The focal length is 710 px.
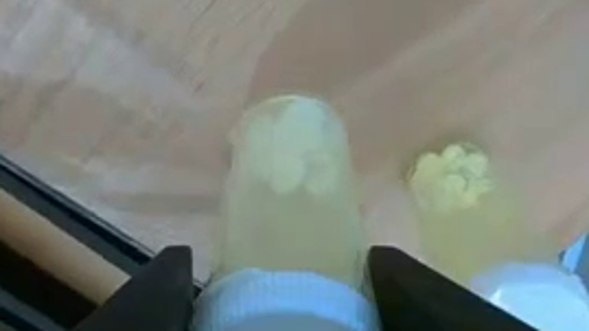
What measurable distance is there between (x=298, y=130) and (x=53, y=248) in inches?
6.03

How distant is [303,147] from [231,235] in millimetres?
31

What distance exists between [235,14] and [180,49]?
0.055ft

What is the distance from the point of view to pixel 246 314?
0.09m

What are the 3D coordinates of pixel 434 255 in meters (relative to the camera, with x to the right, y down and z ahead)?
(0.032, 0.021, 0.170)

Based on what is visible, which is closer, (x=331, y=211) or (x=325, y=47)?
(x=331, y=211)

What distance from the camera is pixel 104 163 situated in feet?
0.63

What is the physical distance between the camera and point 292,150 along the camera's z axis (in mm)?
133

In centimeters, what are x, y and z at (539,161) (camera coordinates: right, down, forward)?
(6.3, -0.1, 19.4)

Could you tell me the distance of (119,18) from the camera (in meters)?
0.17

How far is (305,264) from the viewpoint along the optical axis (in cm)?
9.8

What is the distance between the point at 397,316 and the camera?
0.293 feet

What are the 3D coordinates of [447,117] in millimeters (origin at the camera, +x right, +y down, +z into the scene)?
(38, -12, 187)

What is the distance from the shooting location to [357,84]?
18.2cm

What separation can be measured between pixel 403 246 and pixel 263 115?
0.07m

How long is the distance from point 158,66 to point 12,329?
133 millimetres

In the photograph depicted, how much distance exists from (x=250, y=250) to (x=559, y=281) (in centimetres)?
6.7

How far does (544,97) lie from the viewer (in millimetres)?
185

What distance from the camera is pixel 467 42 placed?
0.18 metres
